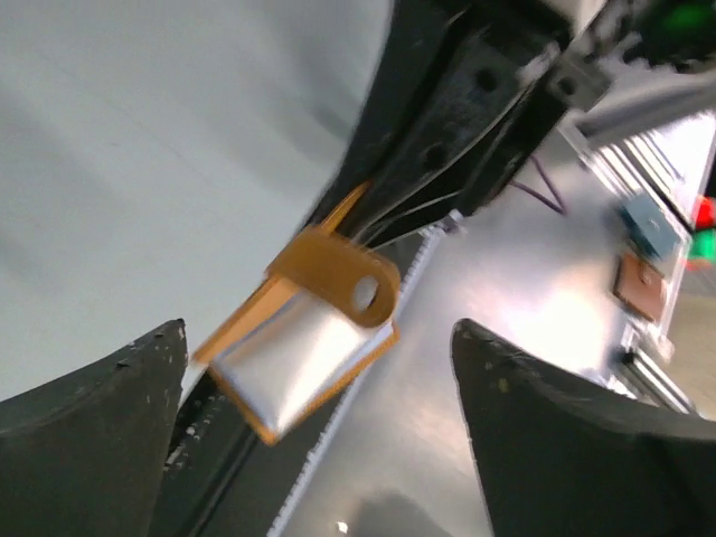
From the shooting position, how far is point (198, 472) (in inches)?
16.38

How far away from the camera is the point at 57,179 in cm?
39.1

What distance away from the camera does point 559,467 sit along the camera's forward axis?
84 millimetres

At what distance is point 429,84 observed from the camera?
0.167 metres

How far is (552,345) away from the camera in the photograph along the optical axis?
2.246 feet

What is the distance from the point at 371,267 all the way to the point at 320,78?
1.464 ft

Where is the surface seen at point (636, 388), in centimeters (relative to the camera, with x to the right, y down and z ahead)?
(42.7, 18.5, 76.8)

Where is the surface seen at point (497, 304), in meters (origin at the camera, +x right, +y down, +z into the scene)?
(0.180, 0.047, 0.641)

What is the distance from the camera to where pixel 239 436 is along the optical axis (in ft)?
1.444

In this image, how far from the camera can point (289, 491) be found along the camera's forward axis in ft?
1.496

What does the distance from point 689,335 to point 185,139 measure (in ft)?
4.634

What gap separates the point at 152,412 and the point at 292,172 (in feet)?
1.375

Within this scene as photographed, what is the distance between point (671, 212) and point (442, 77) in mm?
919

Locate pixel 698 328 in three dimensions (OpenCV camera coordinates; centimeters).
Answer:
(90.6, 16.0, 134.2)

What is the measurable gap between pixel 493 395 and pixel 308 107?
1.557ft

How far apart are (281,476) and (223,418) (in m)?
0.081

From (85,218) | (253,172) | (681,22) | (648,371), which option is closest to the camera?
(681,22)

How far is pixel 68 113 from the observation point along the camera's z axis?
1.320ft

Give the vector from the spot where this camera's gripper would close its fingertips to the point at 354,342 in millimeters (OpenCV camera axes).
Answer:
(10, 21, 111)

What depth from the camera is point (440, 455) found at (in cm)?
55.7

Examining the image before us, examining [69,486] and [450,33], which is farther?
[450,33]

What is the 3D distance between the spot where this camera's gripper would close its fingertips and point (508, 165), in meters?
0.105

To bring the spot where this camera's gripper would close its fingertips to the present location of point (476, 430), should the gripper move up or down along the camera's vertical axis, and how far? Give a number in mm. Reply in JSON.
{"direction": "down", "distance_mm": 23}

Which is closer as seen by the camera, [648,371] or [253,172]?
[253,172]

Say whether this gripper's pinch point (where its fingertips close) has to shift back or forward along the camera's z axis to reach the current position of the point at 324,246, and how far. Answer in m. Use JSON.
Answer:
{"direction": "forward", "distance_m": 0.020}

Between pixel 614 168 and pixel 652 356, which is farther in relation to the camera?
pixel 614 168

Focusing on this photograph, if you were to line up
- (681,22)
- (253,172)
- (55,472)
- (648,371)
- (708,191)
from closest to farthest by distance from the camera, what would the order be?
(55,472) < (681,22) < (253,172) < (648,371) < (708,191)
